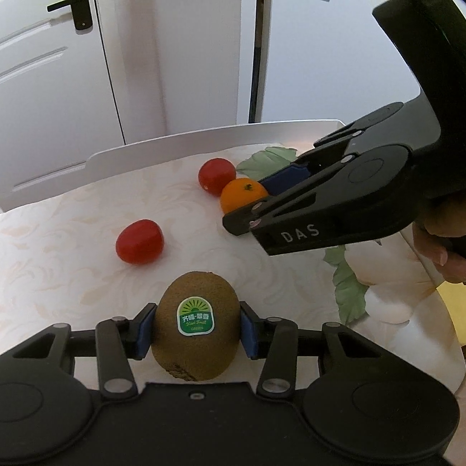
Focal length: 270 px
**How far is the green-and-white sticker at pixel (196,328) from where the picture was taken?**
About 12.3 cm.

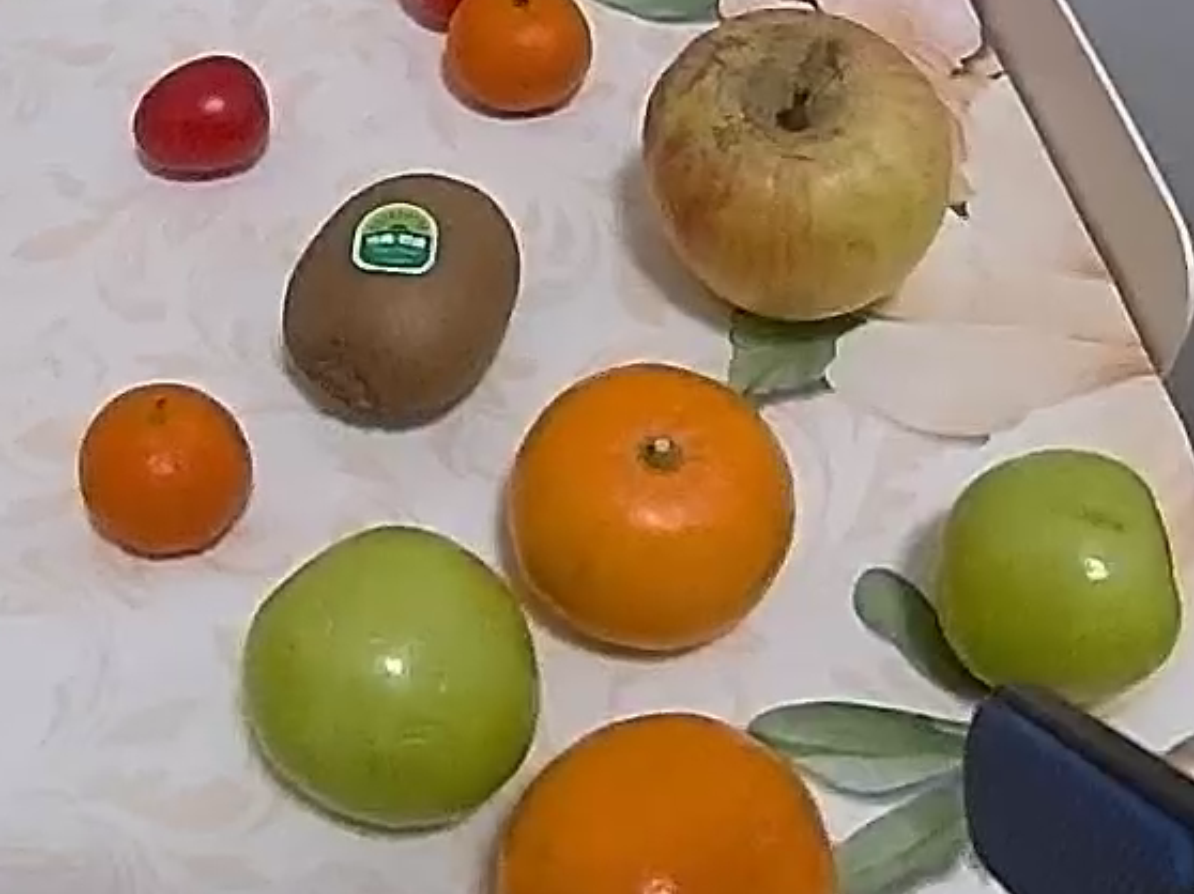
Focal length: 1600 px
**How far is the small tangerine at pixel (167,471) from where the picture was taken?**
About 33.1 cm.

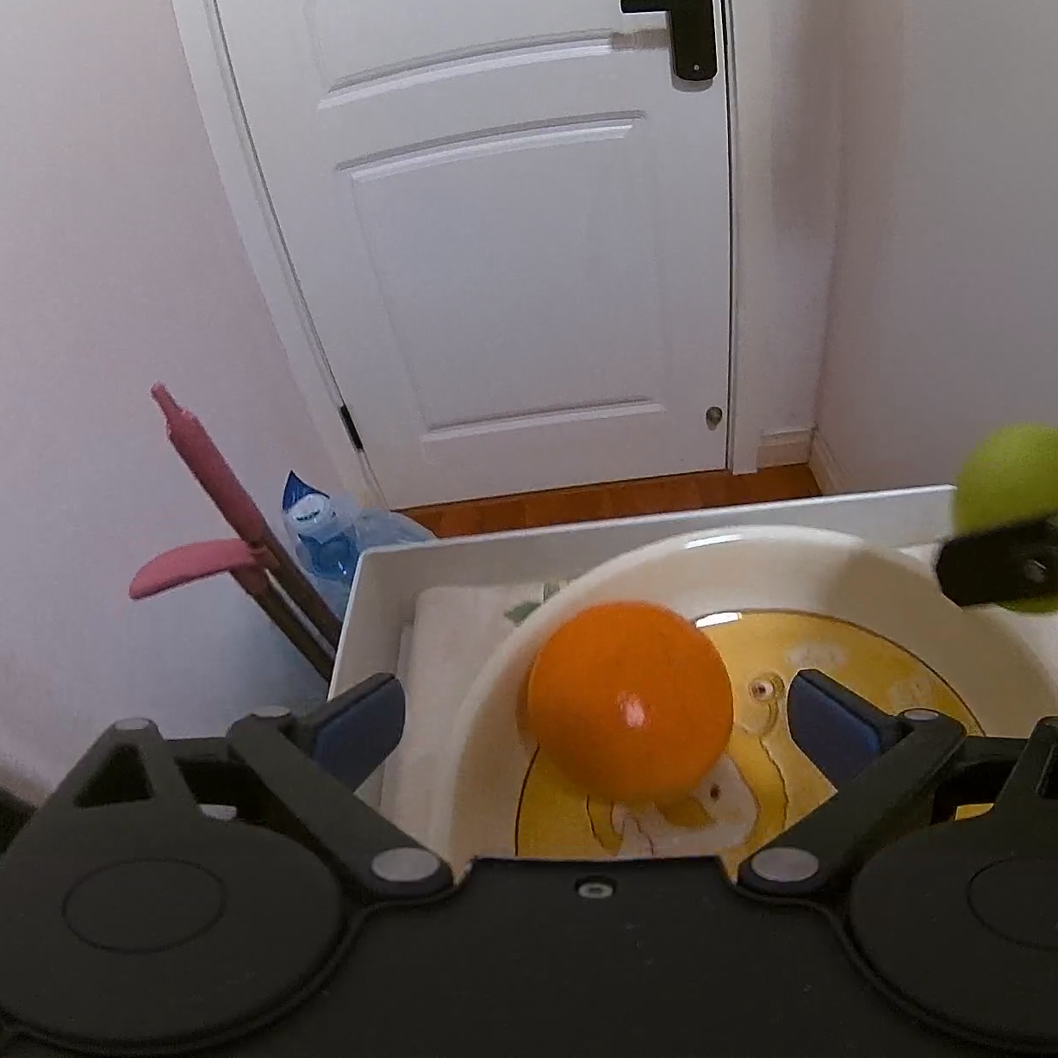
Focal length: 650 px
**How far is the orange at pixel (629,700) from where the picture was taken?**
About 16.7 cm.

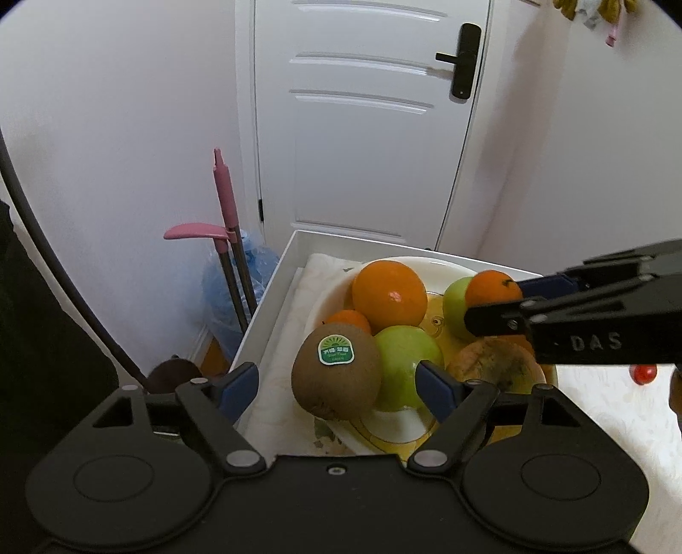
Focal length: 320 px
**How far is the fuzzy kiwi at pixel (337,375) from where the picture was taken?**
About 15.6 cm.

